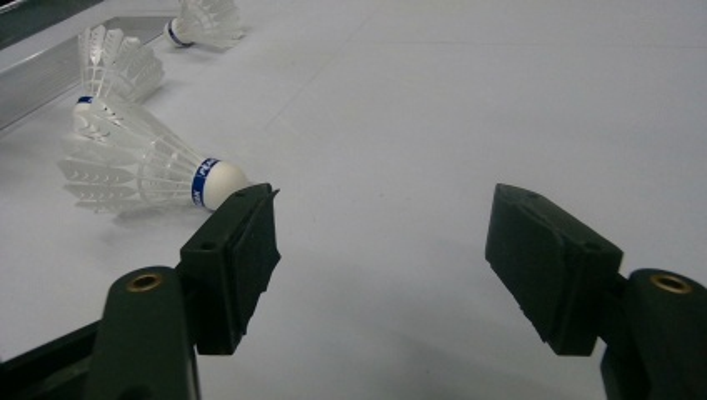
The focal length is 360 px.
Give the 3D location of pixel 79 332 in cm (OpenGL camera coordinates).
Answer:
(-5.0, -2.4, -6.6)

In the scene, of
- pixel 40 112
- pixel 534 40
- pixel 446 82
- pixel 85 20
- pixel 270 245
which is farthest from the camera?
pixel 85 20

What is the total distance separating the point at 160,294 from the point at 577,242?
0.076m

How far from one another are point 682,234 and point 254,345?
0.563 ft

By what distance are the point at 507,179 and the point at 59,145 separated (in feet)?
1.035

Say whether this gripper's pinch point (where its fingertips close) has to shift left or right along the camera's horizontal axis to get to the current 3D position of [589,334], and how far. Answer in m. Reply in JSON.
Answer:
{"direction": "right", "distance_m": 0.035}

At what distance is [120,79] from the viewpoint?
27.5 cm

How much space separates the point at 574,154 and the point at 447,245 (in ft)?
0.285

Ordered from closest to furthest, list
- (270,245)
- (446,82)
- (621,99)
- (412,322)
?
(270,245) < (412,322) < (621,99) < (446,82)

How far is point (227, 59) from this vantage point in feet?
1.103

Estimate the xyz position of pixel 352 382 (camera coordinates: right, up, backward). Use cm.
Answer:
(0.0, -6.2, -12.2)

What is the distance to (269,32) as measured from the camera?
367 mm

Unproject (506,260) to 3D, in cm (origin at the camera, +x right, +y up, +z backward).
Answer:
(3.5, -1.4, -8.2)

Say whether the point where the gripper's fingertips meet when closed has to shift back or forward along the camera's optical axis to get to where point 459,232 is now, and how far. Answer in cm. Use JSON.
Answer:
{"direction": "forward", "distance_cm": 4.6}

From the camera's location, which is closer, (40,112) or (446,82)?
(446,82)

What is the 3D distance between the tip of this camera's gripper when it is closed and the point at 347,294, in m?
0.046

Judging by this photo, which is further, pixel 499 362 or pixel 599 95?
pixel 599 95

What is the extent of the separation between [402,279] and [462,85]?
15.2 centimetres

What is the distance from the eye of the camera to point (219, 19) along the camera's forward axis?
352 mm

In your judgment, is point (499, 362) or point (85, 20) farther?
point (85, 20)

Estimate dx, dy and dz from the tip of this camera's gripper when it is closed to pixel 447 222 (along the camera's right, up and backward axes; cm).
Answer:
(3.4, -0.1, -5.1)

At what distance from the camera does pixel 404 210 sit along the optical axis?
0.564 ft

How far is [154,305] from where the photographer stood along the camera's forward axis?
6.3 cm

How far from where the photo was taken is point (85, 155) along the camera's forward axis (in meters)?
0.164

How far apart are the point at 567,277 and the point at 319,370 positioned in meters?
0.093

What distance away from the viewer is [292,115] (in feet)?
0.813

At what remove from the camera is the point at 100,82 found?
0.265m
